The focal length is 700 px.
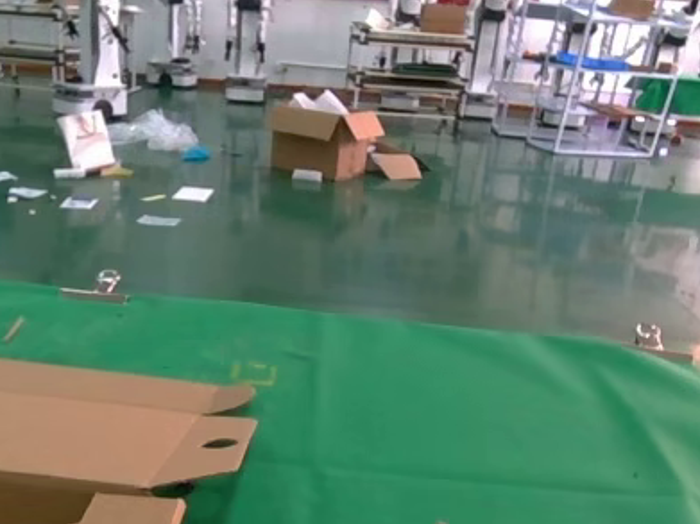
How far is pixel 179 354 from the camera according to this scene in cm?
64.3

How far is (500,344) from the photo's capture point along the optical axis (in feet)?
2.380

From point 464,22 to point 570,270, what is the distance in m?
2.949

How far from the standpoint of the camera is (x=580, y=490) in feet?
1.678

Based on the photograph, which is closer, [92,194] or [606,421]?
[606,421]

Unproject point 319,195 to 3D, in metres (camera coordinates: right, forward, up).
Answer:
(-0.175, 3.899, 0.359)

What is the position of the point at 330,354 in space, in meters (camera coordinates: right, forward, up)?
(-0.020, 0.669, -0.089)

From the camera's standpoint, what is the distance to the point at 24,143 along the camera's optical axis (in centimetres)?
426.0

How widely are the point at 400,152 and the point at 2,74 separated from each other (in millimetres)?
3474

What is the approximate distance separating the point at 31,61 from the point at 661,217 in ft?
15.619

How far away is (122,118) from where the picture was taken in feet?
15.989

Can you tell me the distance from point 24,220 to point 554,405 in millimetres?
3017

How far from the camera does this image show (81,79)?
494.8cm

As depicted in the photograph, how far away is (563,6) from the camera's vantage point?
532.7cm

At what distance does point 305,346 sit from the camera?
68.0cm

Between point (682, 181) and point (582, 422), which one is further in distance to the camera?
point (682, 181)

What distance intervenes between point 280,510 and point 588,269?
302.5cm

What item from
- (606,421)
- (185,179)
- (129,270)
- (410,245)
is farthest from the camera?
(185,179)

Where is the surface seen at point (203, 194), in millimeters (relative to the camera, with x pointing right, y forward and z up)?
(-780, 3695, 358)

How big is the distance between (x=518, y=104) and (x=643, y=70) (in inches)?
41.86

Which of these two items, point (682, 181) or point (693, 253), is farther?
point (682, 181)

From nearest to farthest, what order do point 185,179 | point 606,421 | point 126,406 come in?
point 126,406 < point 606,421 < point 185,179

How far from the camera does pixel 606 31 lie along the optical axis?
5213mm
